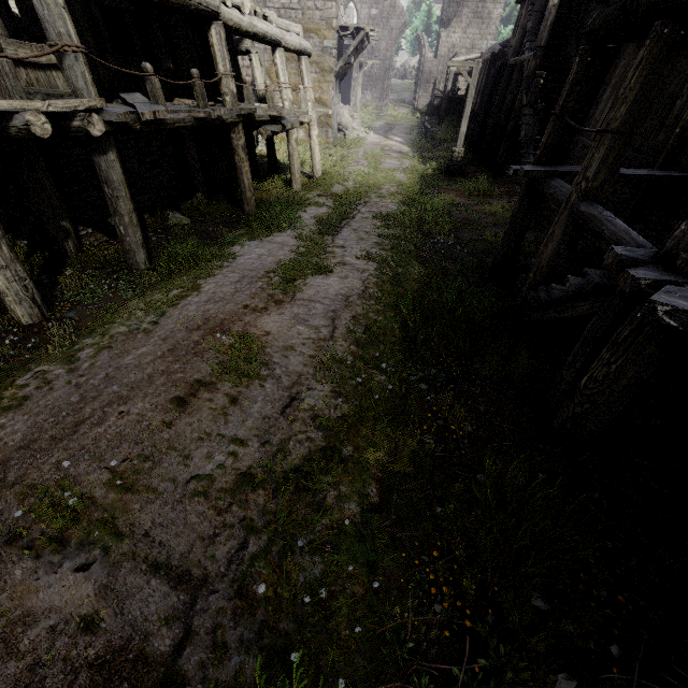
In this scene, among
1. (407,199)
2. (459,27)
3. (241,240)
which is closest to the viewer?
(241,240)

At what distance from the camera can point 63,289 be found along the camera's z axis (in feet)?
20.9

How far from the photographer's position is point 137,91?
29.8 ft

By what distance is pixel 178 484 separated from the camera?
10.5ft

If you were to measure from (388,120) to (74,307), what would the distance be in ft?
119

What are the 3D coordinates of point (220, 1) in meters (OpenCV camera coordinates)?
(-3.28, -9.12, 9.16)

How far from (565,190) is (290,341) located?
4771 mm

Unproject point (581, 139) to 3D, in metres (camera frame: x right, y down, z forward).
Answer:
(6.68, -5.77, 9.69)

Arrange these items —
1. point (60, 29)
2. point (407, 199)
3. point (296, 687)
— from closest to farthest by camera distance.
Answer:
point (296, 687)
point (60, 29)
point (407, 199)

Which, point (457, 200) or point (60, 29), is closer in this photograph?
point (60, 29)

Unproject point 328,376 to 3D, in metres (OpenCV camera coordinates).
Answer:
(-0.21, 0.43, 4.56)

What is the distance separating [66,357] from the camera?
4.68m

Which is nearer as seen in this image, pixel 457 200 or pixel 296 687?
pixel 296 687

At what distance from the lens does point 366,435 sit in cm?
387

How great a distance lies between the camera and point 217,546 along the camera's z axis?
2.75m

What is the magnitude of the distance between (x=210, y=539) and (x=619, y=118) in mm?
6358

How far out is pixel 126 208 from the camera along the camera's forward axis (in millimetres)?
6668

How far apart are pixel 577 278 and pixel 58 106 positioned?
308 inches

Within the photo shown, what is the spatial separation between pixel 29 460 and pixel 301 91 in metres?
15.3

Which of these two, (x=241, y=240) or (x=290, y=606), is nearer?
(x=290, y=606)

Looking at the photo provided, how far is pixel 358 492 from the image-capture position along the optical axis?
329 centimetres

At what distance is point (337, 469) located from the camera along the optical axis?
3371mm

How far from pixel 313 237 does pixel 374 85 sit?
141 feet
